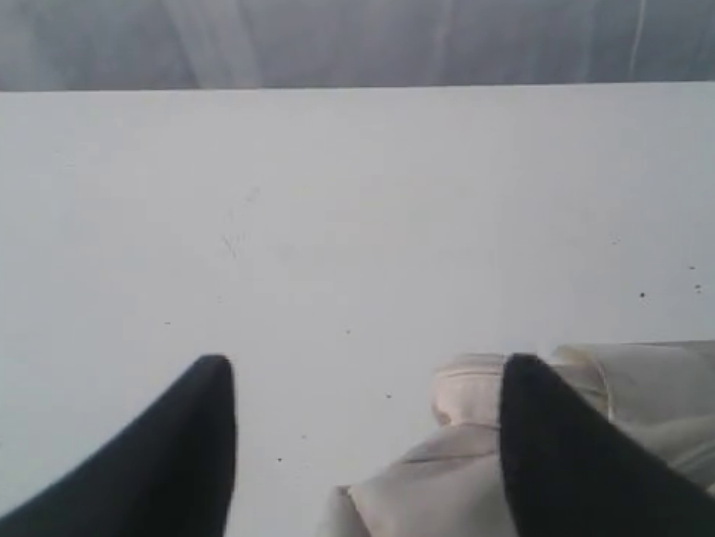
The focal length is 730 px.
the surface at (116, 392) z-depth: 16.6 in.
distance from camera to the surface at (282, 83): 25.5 in.
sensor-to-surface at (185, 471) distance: 3.7 in.
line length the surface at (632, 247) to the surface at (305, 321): 7.9 in.
